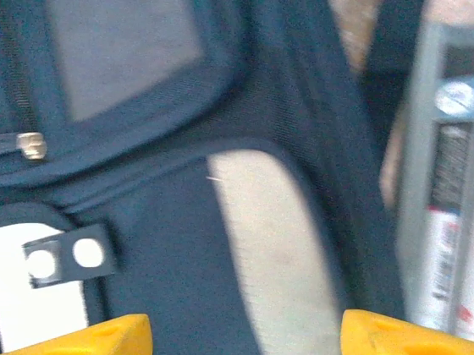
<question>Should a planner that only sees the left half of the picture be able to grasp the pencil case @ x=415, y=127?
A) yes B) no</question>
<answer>B) no</answer>
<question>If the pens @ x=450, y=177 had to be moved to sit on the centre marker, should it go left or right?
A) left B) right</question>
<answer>A) left</answer>
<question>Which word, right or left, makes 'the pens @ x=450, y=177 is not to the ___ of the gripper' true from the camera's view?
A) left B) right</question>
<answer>A) left</answer>
